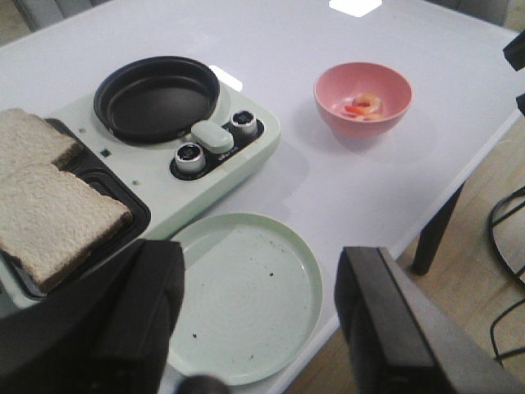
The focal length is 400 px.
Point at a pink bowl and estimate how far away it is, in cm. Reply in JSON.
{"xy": [336, 89], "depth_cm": 60.7}
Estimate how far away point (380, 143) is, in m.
0.57
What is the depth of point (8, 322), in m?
0.07
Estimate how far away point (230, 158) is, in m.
0.48
